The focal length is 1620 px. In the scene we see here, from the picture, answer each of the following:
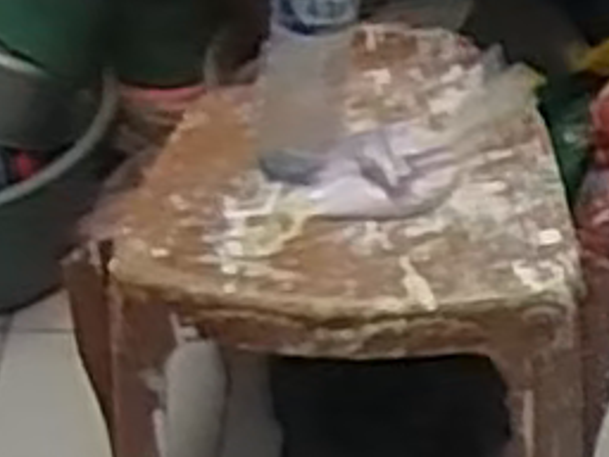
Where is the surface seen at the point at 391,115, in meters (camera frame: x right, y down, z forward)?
(0.105, -0.136, 1.971)

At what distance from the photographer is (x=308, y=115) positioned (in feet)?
6.423

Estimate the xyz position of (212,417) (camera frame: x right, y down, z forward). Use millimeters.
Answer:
(-126, 261, 2232)

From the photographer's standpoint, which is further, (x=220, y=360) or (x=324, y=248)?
(x=220, y=360)

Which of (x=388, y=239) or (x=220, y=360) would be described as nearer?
(x=388, y=239)

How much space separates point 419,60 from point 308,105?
0.147m

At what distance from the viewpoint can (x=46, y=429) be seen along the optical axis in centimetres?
224.4

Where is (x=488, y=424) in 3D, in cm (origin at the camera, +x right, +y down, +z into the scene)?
(24.4, 25.9, 212.6)

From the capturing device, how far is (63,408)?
7.391ft

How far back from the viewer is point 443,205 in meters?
1.767

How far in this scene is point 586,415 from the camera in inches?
67.99

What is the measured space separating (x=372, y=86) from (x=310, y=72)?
3.65 inches

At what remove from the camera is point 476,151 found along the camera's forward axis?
183.6 cm

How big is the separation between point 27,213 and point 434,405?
1.950 feet

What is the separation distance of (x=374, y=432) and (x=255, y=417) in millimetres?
169

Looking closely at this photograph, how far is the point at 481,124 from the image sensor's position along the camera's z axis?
6.142 feet

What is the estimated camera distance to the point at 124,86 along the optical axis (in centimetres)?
229.5

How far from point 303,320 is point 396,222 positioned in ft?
0.690

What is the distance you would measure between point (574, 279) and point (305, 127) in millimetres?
449

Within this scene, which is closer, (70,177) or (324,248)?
(324,248)

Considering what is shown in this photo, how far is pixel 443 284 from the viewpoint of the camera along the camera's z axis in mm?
1658
